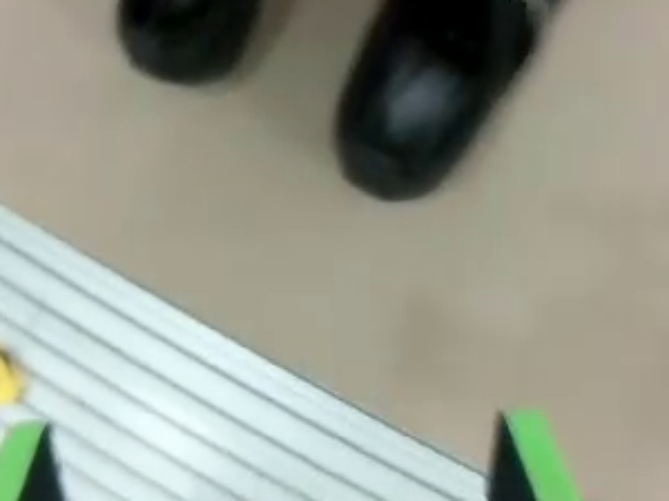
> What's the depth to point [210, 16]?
39.6 cm
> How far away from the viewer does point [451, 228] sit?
47.4 cm
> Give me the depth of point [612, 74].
45.2 cm
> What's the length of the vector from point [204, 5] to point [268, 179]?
11.4 cm
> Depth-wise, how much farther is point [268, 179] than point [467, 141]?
8.4 cm
